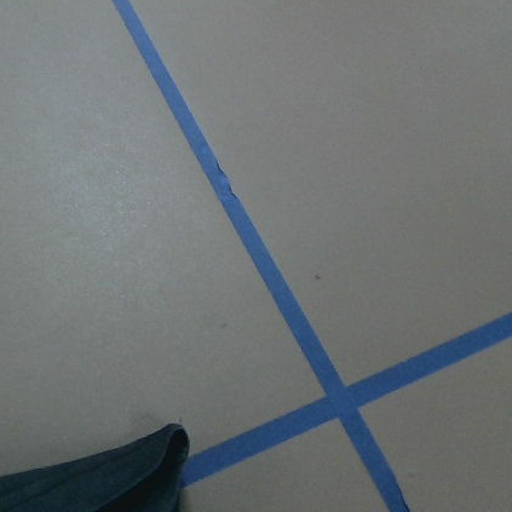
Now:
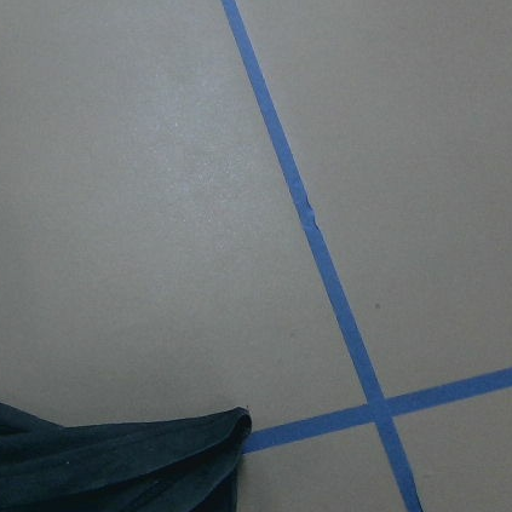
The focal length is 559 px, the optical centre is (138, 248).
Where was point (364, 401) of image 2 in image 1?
[322, 393]
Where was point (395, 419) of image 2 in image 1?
[361, 410]
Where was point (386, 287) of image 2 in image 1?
[324, 254]
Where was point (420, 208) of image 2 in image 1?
[346, 162]
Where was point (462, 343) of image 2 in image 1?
[420, 306]
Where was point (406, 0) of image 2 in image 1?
out of view
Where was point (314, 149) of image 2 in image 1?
[218, 110]
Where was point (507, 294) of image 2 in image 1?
[457, 245]
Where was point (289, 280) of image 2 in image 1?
[211, 259]
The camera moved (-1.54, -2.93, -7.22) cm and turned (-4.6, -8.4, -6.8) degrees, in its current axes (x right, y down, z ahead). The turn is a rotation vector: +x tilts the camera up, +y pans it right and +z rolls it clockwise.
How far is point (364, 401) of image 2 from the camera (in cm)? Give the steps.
Same point in image 1: (322, 393)
Lens distortion: small
Without the rotation = (322, 393) rotated by (4.6, 8.4, 6.8) degrees = (396, 379)
Shift in x = 396 − 364 = 32 px
Pixels from centre = 396 − 138 = 258 px
Depth = (focal length × move right − pixels from centre × move ahead) ÷ shift = (559 × (-1.54) − 258 × (-7.22)) ÷ 32 = (-860.86 − (-1862.76)) ÷ 32 = 1001.9 ÷ 32 = 31.3 cm
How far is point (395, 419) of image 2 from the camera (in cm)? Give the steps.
Same point in image 1: (361, 410)
Lens distortion: small
Without the rotation = (361, 410) rotated by (4.6, 8.4, 6.8) degrees = (436, 403)
Shift in x = 436 − 395 = 41 px
Pixels from centre = 436 − 138 = 298 px
Depth = (focal length × move right − pixels from centre × move ahead) ÷ shift = (559 × (-1.54) − 298 × (-7.22)) ÷ 41 = (-860.86 − (-2151.56)) ÷ 41 = 1290.7 ÷ 41 = 31.5 cm
